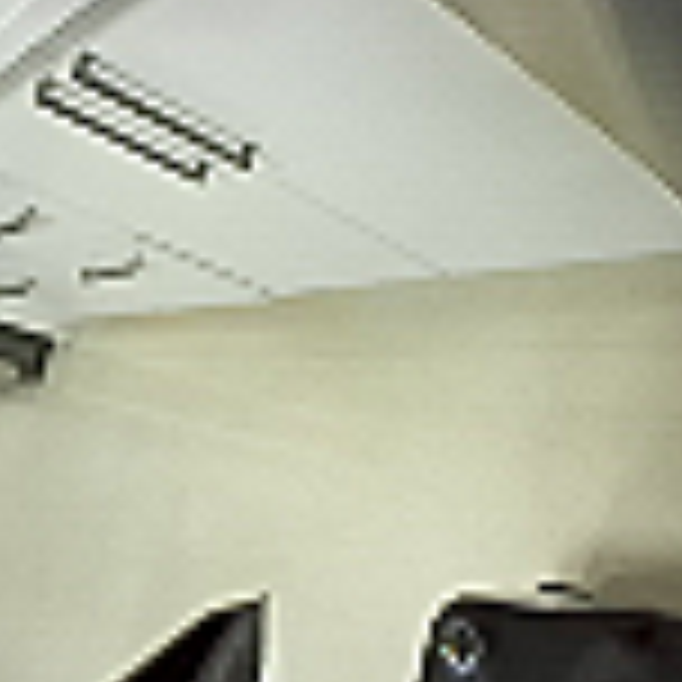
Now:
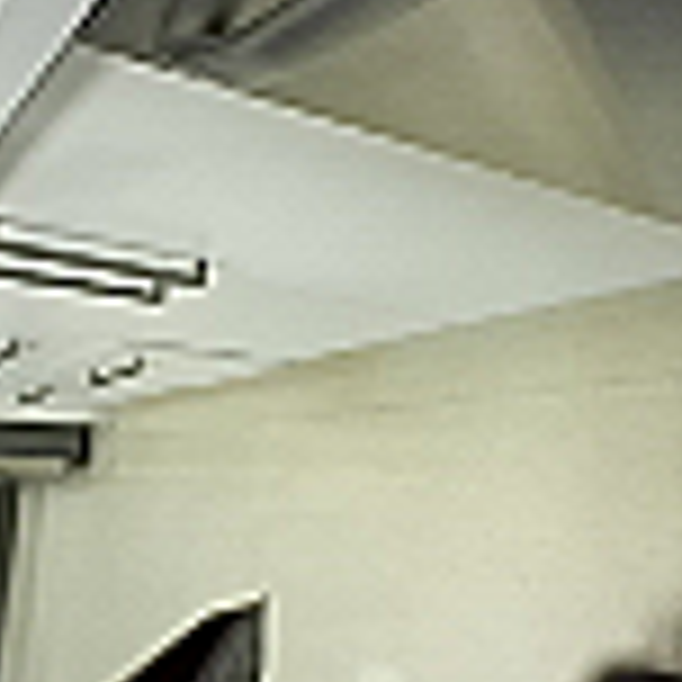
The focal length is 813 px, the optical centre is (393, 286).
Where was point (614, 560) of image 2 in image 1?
[545, 500]
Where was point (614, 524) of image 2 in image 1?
[552, 469]
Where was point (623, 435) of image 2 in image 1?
[575, 393]
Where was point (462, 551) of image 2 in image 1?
[404, 484]
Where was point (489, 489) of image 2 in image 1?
[441, 430]
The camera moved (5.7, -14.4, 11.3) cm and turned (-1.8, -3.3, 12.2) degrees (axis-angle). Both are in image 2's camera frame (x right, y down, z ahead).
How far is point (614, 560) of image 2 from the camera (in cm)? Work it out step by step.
In image 1: (545, 500)
Lens distortion: small
Without the rotation = (545, 500) rotated by (1.8, 3.3, -12.2) degrees = (632, 434)
Disparity in y = 434 − 560 = -126 px
Pixels from centre = 434 − 286 = 148 px
Depth = (focal length × move down − pixels from centre × move ahead) ÷ disparity = (813 × (-14.4) − 148 × 11.3) ÷ (-126) = (-11707.2 − 1672.4) ÷ (-126) = -13379.6 ÷ (-126) = 106.2 cm
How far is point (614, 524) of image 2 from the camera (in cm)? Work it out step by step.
In image 1: (552, 469)
Lens distortion: small
Without the rotation = (552, 469) rotated by (1.8, 3.3, -12.2) degrees = (633, 402)
Disparity in y = 402 − 524 = -122 px
Pixels from centre = 402 − 286 = 116 px
Depth = (focal length × move down − pixels from centre × move ahead) ÷ disparity = (813 × (-14.4) − 116 × 11.3) ÷ (-122) = (-11707.2 − 1310.8) ÷ (-122) = -13018 ÷ (-122) = 106.7 cm
